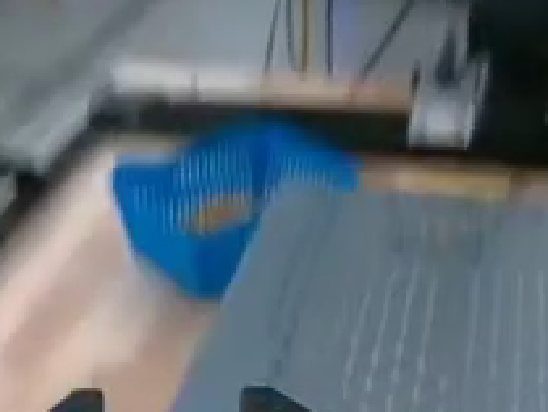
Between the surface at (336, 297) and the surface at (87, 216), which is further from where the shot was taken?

The surface at (87, 216)

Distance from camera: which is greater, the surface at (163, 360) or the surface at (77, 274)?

The surface at (77, 274)

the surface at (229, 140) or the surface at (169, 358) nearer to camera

The surface at (169, 358)

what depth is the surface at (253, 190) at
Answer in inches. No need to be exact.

27 in

